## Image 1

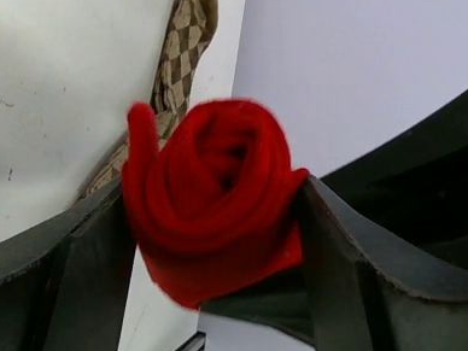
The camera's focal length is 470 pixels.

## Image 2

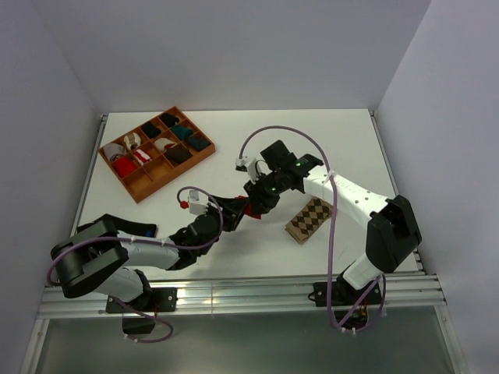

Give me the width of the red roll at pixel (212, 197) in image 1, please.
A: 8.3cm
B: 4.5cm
B
